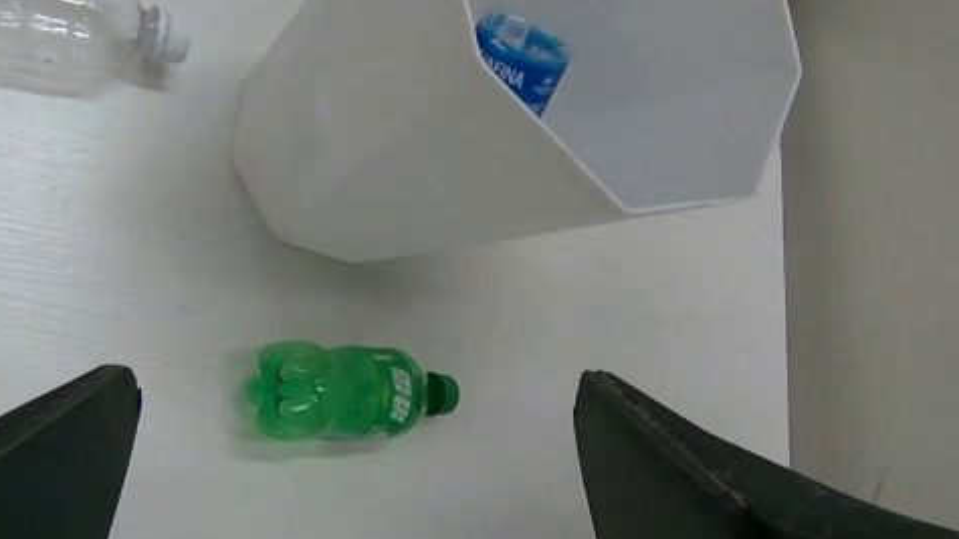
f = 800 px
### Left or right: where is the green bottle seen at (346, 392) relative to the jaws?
left

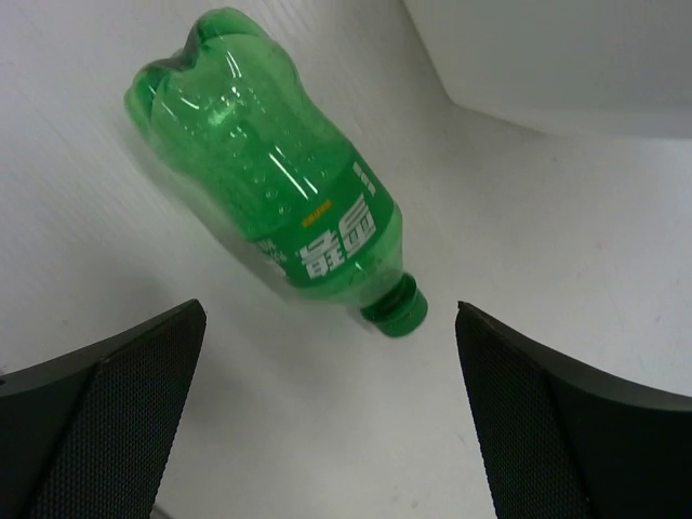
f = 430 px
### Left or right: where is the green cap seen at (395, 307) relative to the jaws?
right

